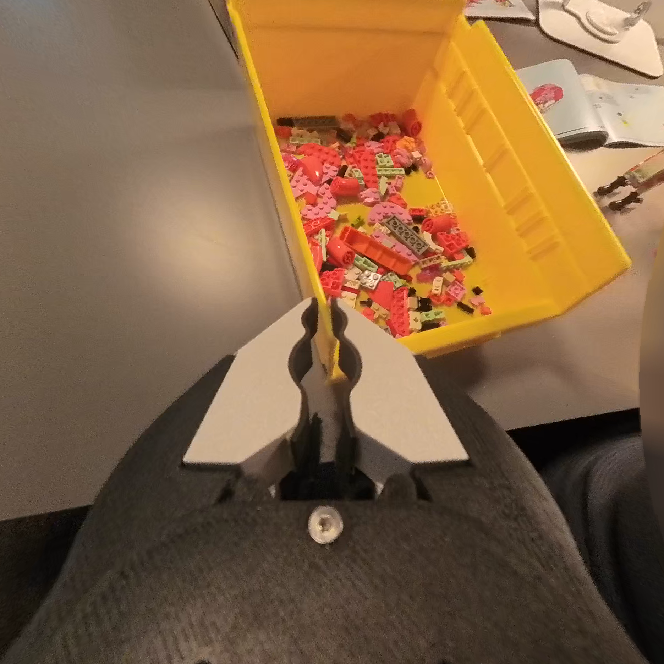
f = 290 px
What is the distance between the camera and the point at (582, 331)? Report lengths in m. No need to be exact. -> 0.30
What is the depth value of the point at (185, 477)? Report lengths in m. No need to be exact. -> 0.06
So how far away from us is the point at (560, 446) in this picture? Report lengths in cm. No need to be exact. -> 30
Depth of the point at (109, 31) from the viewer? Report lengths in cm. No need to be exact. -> 30
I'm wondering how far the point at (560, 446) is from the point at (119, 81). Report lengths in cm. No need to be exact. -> 58
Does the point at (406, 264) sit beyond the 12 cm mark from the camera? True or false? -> True
